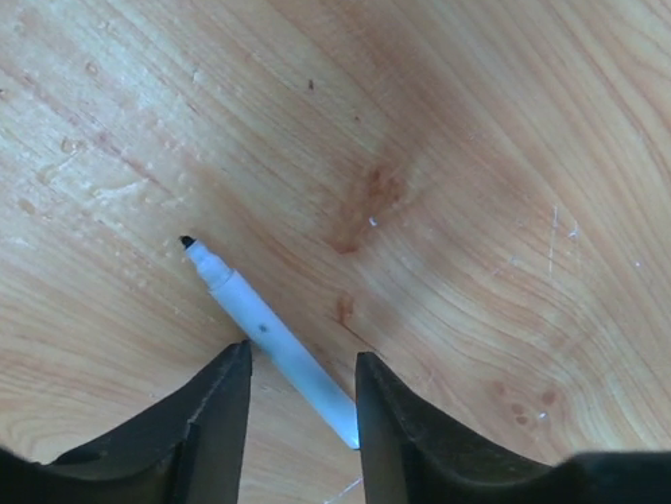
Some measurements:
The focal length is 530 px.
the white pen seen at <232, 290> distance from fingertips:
0.028 m
